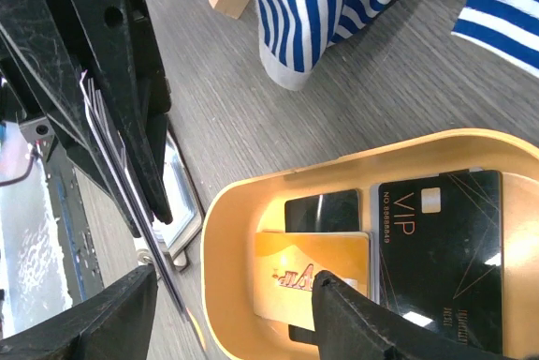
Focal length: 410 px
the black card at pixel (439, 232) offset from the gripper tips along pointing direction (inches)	1.2
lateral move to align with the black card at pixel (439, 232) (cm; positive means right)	9.1
